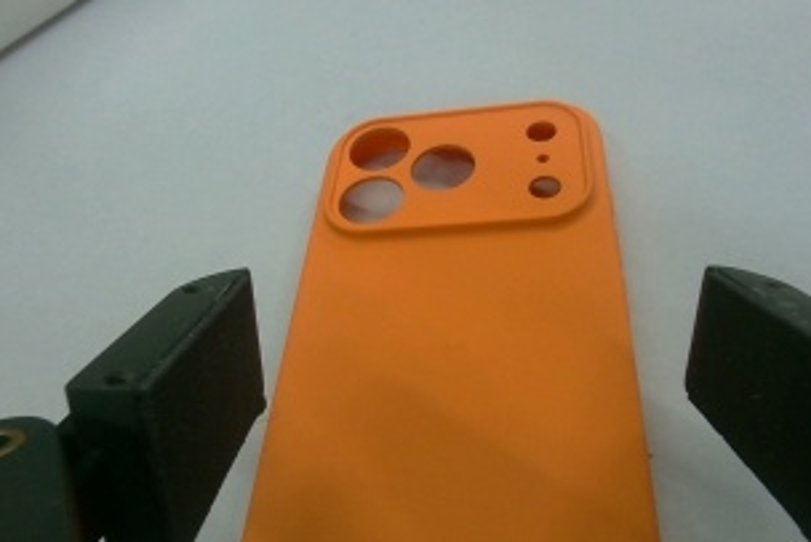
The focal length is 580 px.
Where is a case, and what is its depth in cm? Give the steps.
Pixel: (470, 396)
Edge pixels: (281, 368), (636, 368)
Size in pixels = 636 - 281 = 355 px
Actual size ~ 7.2 cm
Distance from the camera = focal length * actual size / size in pixels = 580 * 7.2 / 355 = 11.8 cm
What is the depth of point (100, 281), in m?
0.165
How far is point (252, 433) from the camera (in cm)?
12.1
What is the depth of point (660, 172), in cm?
15.0
